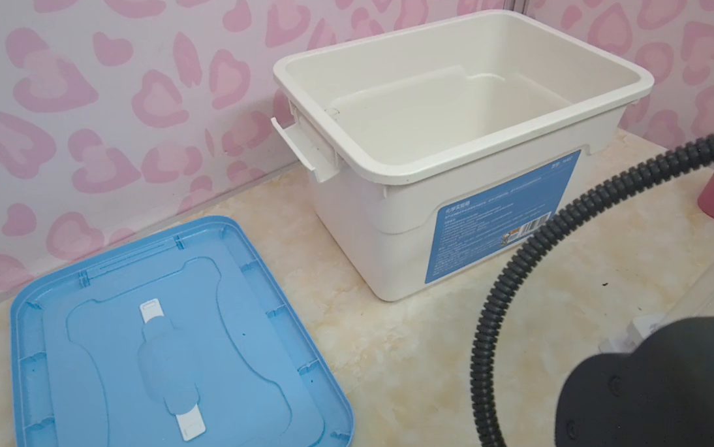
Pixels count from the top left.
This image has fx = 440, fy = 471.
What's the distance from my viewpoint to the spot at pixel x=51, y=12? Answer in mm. 444 mm.
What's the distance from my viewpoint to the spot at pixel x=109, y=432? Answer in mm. 359 mm.
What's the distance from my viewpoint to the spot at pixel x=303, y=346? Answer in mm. 421 mm.
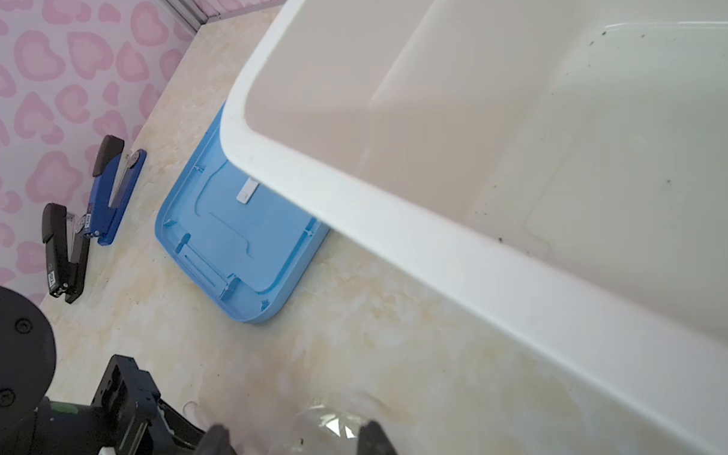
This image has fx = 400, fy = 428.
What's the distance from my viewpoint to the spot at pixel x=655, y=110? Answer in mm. 253 mm.
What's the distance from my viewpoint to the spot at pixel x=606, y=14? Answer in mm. 281 mm.
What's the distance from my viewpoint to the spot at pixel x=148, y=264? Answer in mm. 452 mm.
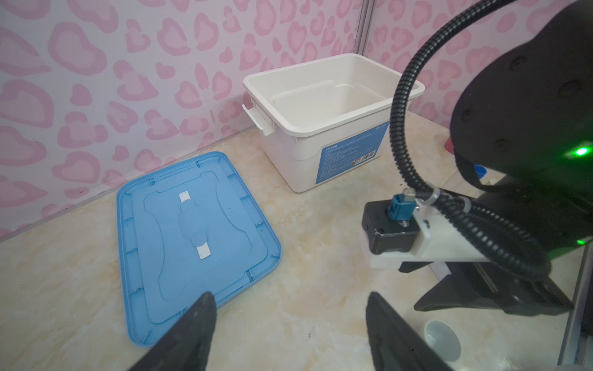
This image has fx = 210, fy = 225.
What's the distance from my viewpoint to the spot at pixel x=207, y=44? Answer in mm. 474 mm.
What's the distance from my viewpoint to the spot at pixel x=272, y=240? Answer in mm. 390 mm.
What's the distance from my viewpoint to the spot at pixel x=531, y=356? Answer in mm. 284 mm.
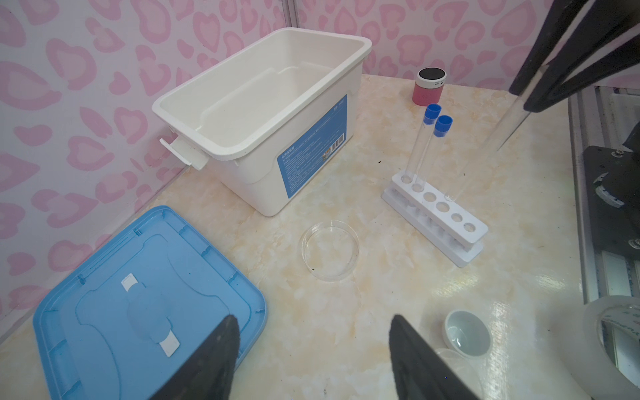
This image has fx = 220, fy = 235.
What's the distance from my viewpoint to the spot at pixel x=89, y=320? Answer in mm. 344 mm.
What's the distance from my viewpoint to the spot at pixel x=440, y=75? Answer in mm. 496 mm.
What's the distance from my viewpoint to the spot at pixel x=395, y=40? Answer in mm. 622 mm.
